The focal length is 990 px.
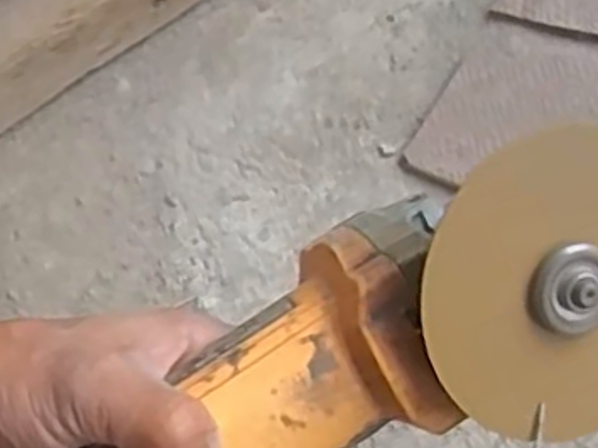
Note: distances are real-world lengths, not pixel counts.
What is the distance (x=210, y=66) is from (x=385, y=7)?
121 millimetres

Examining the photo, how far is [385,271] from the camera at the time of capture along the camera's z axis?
31.3 centimetres

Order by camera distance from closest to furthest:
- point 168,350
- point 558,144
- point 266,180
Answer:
point 558,144 < point 168,350 < point 266,180

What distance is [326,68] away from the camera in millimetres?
612

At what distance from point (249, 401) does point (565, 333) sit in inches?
4.02

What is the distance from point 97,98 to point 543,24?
0.934 ft

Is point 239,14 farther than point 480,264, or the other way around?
point 239,14

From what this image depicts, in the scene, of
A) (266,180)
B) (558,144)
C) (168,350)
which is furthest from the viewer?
(266,180)

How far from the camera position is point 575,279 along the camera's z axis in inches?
11.92

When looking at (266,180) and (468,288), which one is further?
(266,180)

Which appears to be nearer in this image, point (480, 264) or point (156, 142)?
point (480, 264)

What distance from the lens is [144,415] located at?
29.1 centimetres

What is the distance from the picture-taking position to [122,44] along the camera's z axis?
0.607 metres

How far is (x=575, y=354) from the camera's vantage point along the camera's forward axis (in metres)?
0.316

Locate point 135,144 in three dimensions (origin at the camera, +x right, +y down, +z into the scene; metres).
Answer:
(-0.099, -0.048, 0.602)

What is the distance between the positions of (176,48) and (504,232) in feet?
1.221

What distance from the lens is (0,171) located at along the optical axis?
0.594 m

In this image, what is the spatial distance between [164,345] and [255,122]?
279mm

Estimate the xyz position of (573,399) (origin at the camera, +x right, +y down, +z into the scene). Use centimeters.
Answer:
(8.9, 5.7, 32.0)

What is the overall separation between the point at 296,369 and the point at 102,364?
61 mm

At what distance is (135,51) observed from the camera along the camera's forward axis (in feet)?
2.038

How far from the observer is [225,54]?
24.55 inches

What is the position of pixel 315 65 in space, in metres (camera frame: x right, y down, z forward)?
(0.010, -0.099, 0.614)
